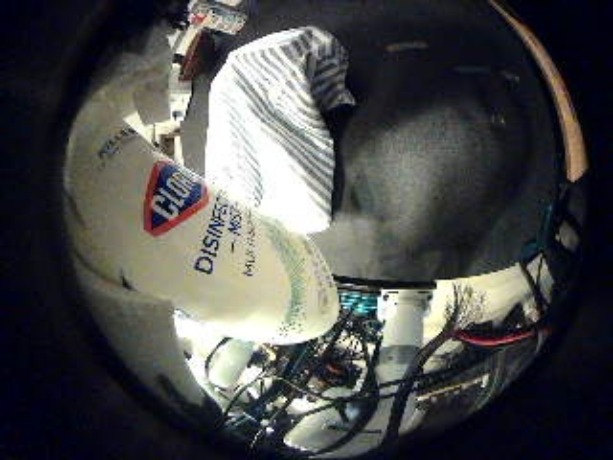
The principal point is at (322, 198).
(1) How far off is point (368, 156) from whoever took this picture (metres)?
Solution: About 0.167 metres.
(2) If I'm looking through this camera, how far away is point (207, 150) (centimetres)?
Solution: About 33.0 centimetres.
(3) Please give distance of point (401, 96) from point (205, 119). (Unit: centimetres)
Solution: About 50.4 centimetres.
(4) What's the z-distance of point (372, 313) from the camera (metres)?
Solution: About 0.337 metres.
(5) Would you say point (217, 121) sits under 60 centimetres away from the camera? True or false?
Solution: True.
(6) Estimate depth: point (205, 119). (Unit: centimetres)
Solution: About 32.5 centimetres.
